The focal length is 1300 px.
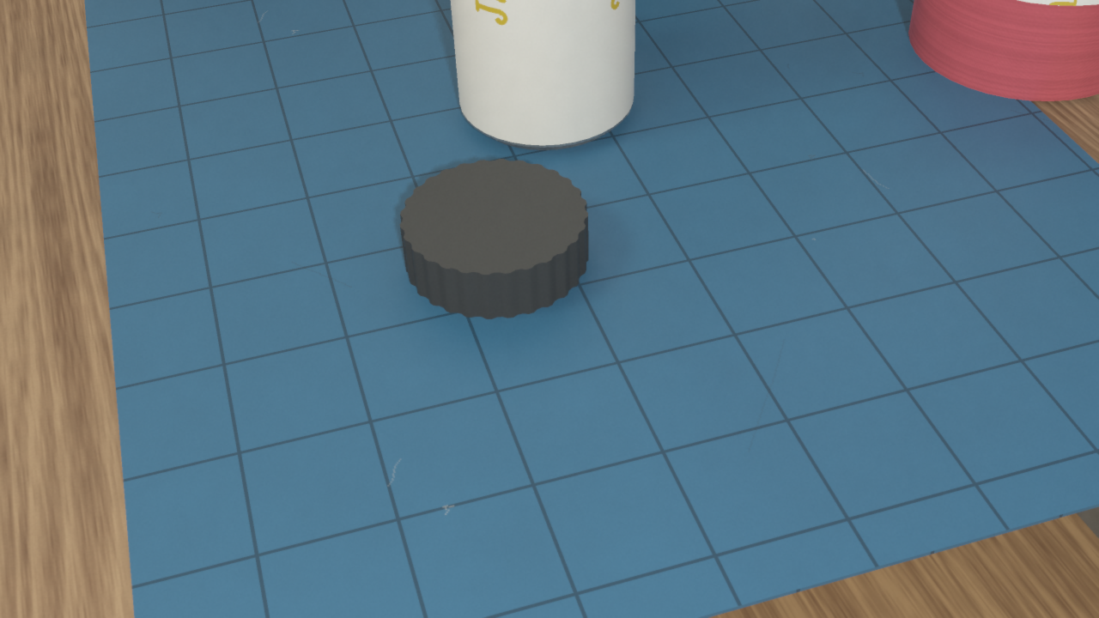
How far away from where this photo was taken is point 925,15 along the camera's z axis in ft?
1.66

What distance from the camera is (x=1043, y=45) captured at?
1.557 feet

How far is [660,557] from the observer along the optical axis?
1.107 ft

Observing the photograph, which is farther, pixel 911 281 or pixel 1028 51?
pixel 1028 51

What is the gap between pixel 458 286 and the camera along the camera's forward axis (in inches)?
15.85

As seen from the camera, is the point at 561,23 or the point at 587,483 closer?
the point at 587,483

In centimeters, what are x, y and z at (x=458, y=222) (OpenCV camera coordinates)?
(-2.9, -2.8, 41.5)

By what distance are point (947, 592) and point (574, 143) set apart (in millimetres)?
872

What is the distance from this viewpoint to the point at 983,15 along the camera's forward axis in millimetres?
478

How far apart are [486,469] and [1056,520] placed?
1042 millimetres

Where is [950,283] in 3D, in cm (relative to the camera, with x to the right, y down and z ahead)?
(12.8, -0.8, 41.4)

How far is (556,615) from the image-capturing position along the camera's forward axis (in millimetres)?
325

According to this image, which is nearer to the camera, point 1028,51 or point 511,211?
point 511,211

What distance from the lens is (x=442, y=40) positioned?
1.759 ft

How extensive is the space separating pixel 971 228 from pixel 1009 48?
88 millimetres

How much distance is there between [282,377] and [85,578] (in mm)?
83

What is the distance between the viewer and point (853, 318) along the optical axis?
40.3cm

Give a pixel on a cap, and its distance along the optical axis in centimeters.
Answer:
[495, 238], 40.9 centimeters
